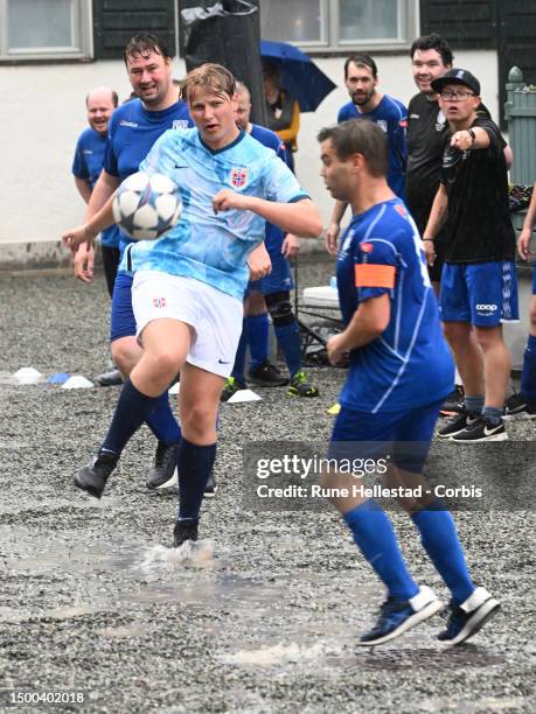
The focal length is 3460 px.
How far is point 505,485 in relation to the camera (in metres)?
16.1

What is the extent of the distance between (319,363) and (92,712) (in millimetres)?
14912

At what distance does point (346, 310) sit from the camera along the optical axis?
10805mm

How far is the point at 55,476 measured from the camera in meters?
16.7

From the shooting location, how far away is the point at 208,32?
2342cm

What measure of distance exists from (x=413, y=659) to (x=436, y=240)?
31.4 ft

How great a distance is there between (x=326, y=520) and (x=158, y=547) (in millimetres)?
1197

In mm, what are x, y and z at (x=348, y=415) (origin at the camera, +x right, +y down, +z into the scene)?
(251, 183, 10766)

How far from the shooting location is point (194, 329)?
13.2m

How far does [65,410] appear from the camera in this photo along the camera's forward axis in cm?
2098

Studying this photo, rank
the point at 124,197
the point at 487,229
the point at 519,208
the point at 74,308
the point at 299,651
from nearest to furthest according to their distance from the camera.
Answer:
the point at 299,651, the point at 124,197, the point at 487,229, the point at 519,208, the point at 74,308

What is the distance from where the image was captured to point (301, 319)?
28406 mm

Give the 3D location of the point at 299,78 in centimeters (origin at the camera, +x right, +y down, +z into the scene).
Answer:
(32, -279, 3462)

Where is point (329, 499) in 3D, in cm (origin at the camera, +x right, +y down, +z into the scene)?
(19, 45, 1087)

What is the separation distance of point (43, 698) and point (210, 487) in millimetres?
5736

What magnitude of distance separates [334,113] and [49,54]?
10.8ft

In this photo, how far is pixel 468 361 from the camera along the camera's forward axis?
61.7 feet

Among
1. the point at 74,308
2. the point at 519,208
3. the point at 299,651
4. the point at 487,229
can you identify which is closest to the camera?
the point at 299,651

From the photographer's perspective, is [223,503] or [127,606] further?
[223,503]

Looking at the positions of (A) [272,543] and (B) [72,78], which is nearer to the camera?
(A) [272,543]

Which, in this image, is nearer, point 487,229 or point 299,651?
point 299,651

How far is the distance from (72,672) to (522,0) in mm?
28826

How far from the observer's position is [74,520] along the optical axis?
14.7m
